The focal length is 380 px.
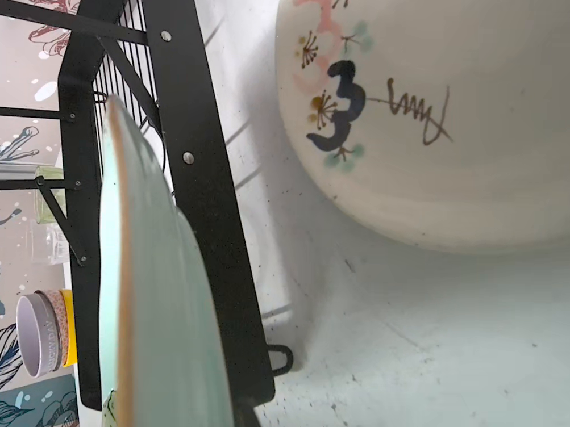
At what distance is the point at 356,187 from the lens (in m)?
0.20

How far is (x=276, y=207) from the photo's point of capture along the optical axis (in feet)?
0.89

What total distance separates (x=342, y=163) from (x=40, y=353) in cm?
49.3

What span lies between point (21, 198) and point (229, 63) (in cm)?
80.2

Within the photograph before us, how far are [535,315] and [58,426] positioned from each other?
0.87m

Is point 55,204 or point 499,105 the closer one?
point 499,105

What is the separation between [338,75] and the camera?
0.22 metres

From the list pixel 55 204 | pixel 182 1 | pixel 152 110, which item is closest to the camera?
pixel 152 110

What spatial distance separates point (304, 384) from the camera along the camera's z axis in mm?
257

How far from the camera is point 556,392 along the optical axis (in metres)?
0.17

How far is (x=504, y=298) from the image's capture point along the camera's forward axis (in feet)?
0.58

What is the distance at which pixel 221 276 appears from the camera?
23.5 centimetres

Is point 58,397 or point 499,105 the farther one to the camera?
point 58,397

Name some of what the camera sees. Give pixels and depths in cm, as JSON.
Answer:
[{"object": "pink-patterned bowl", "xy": [62, 331], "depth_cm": 49.9}]

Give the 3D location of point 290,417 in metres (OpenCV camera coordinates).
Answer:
(0.001, 0.128, 0.268)

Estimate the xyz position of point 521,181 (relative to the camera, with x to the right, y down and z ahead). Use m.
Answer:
(0.088, -0.012, 0.170)

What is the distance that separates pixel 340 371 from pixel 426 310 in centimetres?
6.6

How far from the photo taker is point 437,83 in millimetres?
185
